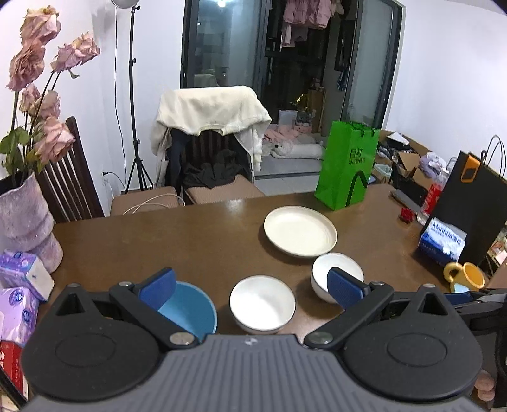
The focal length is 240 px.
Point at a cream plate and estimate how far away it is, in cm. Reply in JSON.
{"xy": [301, 232], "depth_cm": 64.4}
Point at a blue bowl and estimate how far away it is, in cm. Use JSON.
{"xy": [189, 308], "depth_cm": 39.6}
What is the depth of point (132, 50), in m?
1.185
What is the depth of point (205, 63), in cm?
164.0
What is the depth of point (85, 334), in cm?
5.1
